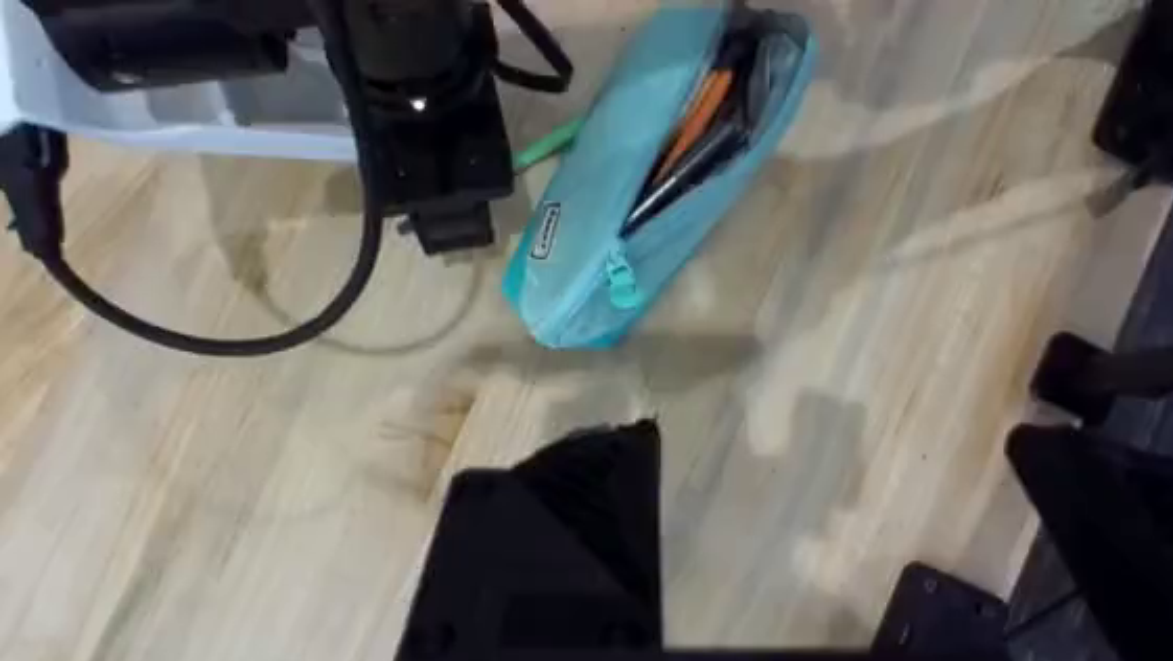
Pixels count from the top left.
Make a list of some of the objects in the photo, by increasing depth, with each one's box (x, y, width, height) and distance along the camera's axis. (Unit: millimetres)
teal pencil case: [504, 2, 314, 345]; 426 mm
black pen: [621, 115, 123, 121]; 432 mm
orange pen: [652, 69, 82, 115]; 439 mm
green marker: [512, 117, 71, 57]; 473 mm

